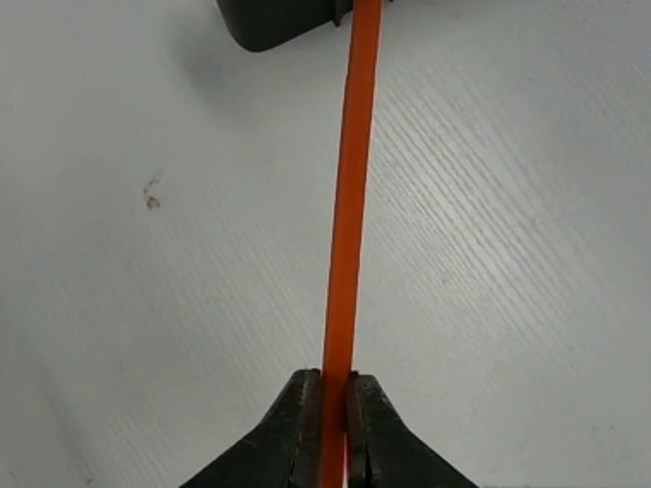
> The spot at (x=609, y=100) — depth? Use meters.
0.356 m.
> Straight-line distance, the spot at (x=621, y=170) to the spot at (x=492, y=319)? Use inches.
4.1 in.
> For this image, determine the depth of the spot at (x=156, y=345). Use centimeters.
33.5 cm.
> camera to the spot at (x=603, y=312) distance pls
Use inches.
12.9 in.
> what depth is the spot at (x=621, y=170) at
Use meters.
0.346 m.
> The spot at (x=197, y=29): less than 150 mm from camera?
No.
